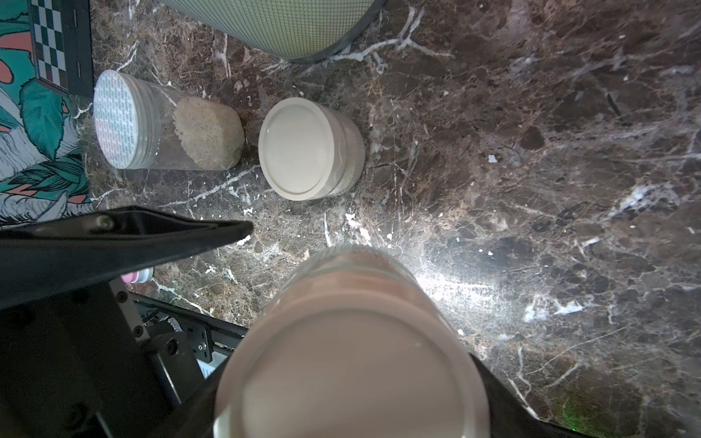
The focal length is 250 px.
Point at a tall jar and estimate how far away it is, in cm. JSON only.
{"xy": [161, 128], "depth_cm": 23.9}
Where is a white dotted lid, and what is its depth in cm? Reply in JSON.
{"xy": [113, 101], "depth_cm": 22.9}
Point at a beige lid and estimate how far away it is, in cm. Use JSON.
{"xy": [300, 142], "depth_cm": 20.4}
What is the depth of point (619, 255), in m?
0.188
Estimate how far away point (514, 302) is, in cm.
22.4
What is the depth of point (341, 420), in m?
0.067
